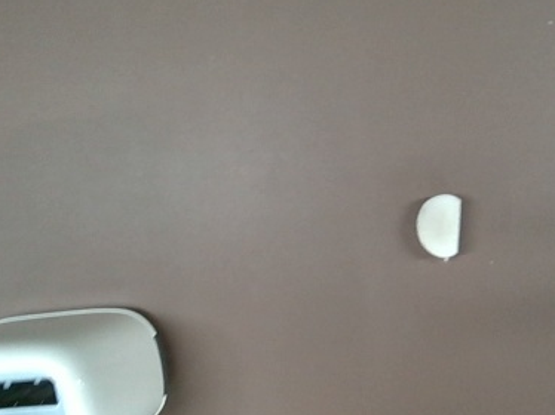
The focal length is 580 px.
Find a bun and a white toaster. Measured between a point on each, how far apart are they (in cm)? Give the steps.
Bun: pixel (439, 227), depth ~ 59.0 cm
White toaster: pixel (9, 397), depth ~ 56.0 cm
Gap in the image plane ~ 45.9 cm
Depth gap = 59.0 - 56.0 = 3.0 cm
Distance = sqrt(gap in the image plane**2 + depth gap**2) = sqrt(45.9**2 + 3.0**2) = 46.0 cm
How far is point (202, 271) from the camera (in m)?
0.639
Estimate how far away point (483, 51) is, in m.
0.576
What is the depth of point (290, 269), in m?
0.628
